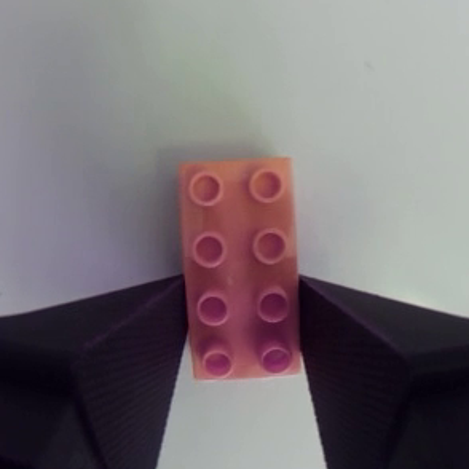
**Question:** Can I get the width of the orange two-by-four brick seen at (241,270)?
**Answer:** Maybe 1.2 in.

**Question:** From this vantage point, how far off is the orange two-by-four brick seen at (241,270)?
**Answer:** Its depth is about 3.7 in.

